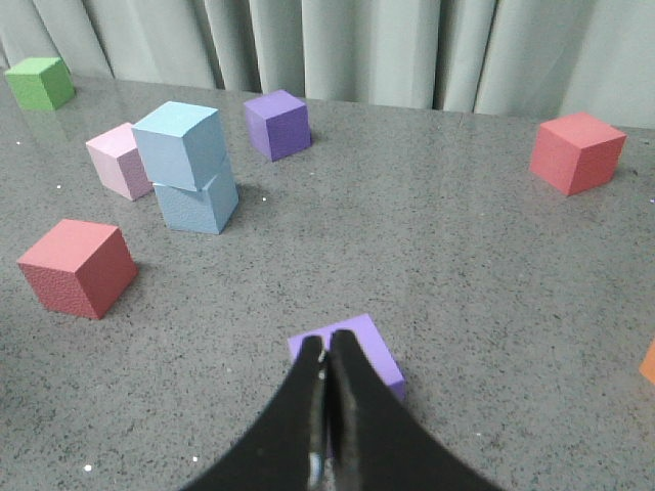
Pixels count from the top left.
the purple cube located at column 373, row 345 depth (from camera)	34.0 centimeters
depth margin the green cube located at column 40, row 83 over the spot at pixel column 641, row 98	11.9 centimeters
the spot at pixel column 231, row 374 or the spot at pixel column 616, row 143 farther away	the spot at pixel column 616, row 143
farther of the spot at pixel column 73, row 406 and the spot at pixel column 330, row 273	the spot at pixel column 330, row 273
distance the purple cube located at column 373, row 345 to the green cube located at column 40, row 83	69.7 centimeters
